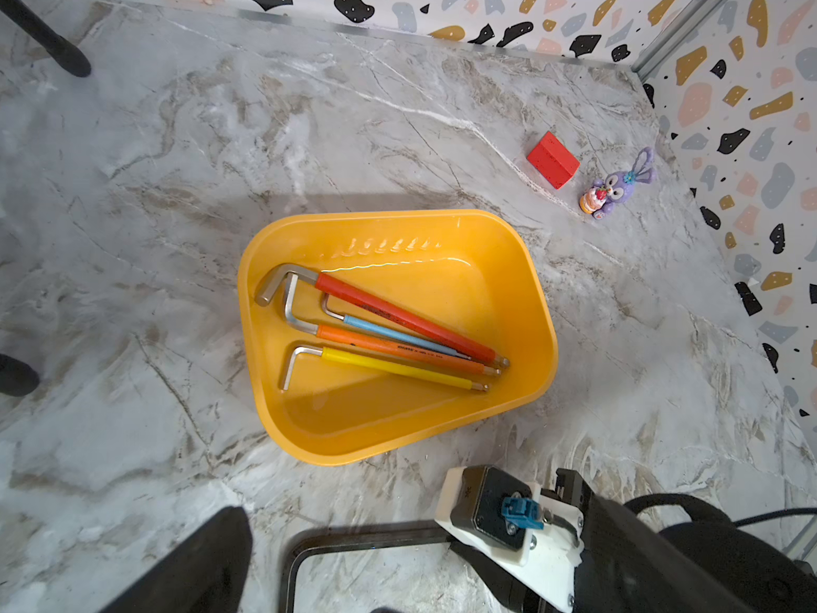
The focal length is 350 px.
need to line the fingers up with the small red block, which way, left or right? For the small red block, it's right.
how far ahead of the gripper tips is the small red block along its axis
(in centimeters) Around 41 cm to go.
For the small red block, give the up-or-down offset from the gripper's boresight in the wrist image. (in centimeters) Roughly 6 cm up.
